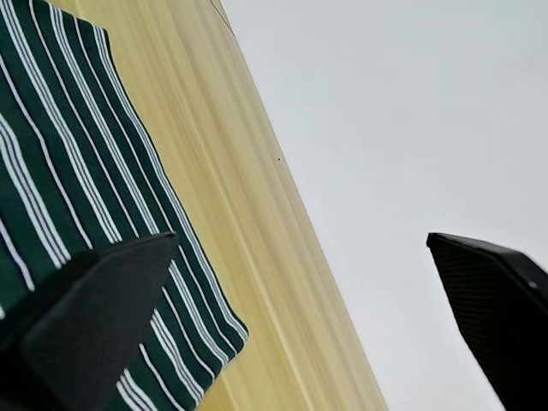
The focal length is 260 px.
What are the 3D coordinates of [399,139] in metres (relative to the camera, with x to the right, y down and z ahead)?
(0.255, -0.165, 0.536)

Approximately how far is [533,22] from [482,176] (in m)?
0.292

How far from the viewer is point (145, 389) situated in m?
0.156

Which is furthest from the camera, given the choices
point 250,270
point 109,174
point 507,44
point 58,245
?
point 507,44

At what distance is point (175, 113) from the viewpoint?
1.019ft

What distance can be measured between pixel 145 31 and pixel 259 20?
0.379 meters

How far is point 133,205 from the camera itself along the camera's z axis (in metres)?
0.204

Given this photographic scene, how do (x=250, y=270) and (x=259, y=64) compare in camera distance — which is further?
(x=259, y=64)

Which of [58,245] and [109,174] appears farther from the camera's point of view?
[109,174]

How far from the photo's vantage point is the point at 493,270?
0.208 ft

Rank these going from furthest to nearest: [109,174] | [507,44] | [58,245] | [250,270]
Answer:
[507,44] → [250,270] → [109,174] → [58,245]

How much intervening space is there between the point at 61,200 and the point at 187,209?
0.380ft

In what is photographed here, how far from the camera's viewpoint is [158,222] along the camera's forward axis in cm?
22.1

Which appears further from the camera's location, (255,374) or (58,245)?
(255,374)

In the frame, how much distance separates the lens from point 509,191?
491 millimetres

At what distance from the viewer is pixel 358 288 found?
1.980 feet

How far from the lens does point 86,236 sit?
6.26 inches

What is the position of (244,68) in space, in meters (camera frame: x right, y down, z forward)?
(-0.073, -0.355, 0.611)

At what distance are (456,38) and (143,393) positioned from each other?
699 mm

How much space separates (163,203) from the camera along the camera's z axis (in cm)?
23.6

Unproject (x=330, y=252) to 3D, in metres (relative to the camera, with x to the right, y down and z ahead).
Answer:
(0.129, 0.078, 0.614)

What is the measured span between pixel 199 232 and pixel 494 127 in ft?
1.861

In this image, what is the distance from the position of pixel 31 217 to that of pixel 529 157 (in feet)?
2.279
